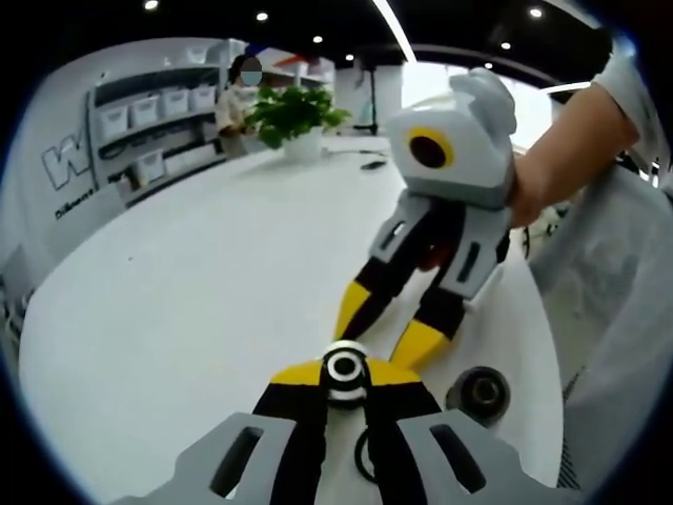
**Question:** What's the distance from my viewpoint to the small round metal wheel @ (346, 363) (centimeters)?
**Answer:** 12.6 centimeters

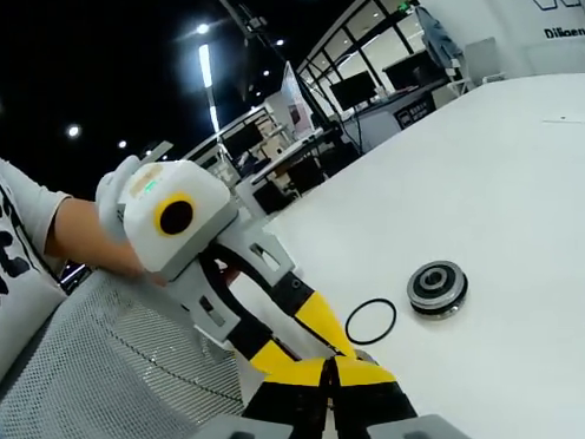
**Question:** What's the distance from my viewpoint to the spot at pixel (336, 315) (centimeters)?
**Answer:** 20.5 centimeters

